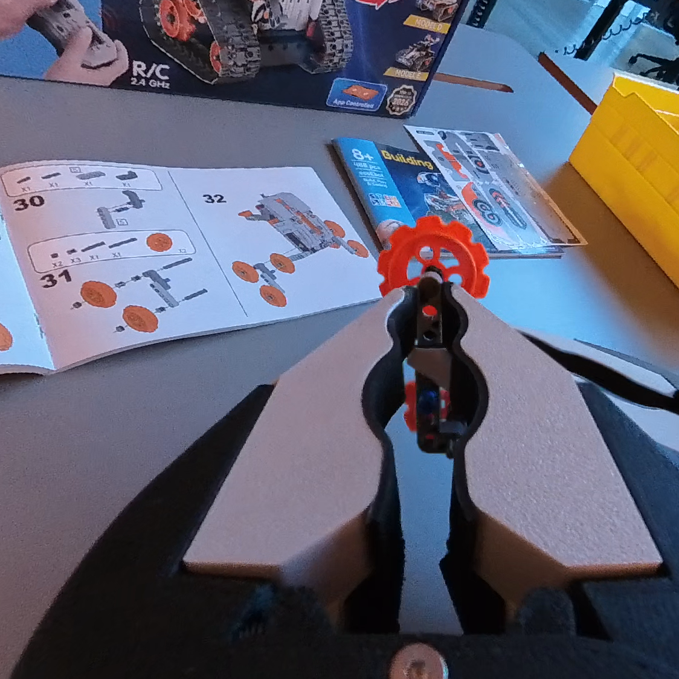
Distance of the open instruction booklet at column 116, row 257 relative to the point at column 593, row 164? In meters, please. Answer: 0.488 meters
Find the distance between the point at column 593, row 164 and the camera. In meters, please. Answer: 0.504 meters
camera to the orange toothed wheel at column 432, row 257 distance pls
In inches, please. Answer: 6.3 inches
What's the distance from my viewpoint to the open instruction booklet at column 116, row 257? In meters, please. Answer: 0.264 meters
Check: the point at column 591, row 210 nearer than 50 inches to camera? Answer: yes
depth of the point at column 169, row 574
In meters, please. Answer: 0.069 meters
